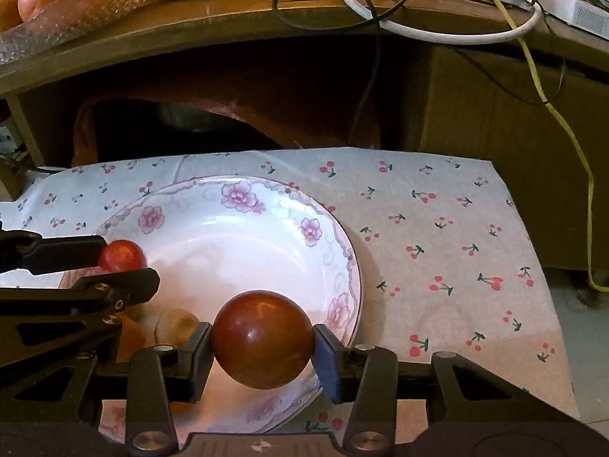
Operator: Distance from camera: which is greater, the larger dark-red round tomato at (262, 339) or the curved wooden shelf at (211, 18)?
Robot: The curved wooden shelf.
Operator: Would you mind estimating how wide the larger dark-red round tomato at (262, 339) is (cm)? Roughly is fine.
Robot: 4 centimeters.
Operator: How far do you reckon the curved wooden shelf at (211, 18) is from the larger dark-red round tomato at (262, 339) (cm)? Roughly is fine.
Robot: 23 centimeters.
